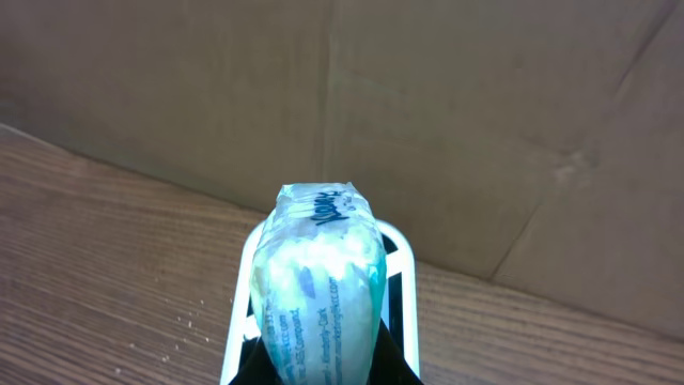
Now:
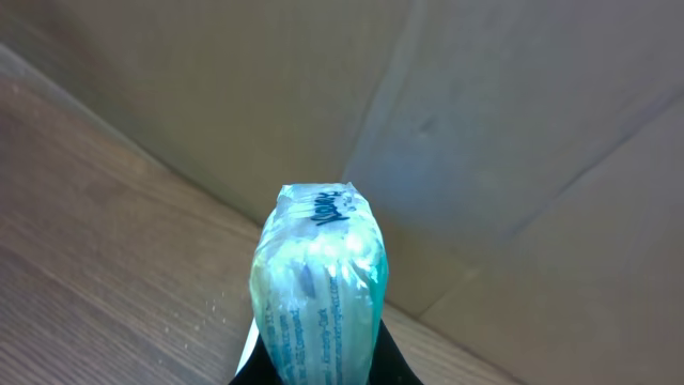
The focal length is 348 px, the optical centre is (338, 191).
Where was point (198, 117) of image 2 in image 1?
[122, 63]
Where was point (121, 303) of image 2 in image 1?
[46, 345]
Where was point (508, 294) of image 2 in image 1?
[641, 182]
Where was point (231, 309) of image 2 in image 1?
[217, 320]
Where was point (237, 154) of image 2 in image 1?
[186, 102]
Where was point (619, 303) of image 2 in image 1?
out of view
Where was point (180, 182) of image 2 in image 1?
[132, 177]
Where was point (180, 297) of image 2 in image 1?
[138, 319]
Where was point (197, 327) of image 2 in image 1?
[167, 357]
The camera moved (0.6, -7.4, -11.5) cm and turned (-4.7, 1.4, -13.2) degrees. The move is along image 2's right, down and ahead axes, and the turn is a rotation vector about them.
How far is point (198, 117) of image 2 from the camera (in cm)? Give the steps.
Same point in image 1: (122, 63)
Lens distortion: small
Without the rotation = (122, 63) rotated by (4.7, -1.4, 13.2) degrees = (141, -23)
Disparity in y = -23 − 117 = -140 px
Pixels from centre = -23 − 191 = -214 px
Depth = (focal length × move down − pixels from centre × move ahead) ÷ disparity = (348 × (-7.4) − (-214) × (-11.5)) ÷ (-140) = (-2575.2 − 2461) ÷ (-140) = -5036.2 ÷ (-140) = 36.0 cm
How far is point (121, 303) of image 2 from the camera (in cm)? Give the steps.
Same point in image 1: (46, 345)
Lens distortion: small
Without the rotation = (46, 345) rotated by (4.7, -1.4, 13.2) degrees = (14, 245)
Disparity in x = 14 − 121 = -107 px
Pixels from centre = 14 − 338 = -324 px
Depth = (focal length × move right − pixels from centre × move ahead) ÷ disparity = (348 × 0.6 − (-324) × (-11.5)) ÷ (-107) = (208.8 − 3726) ÷ (-107) = -3517.2 ÷ (-107) = 32.9 cm
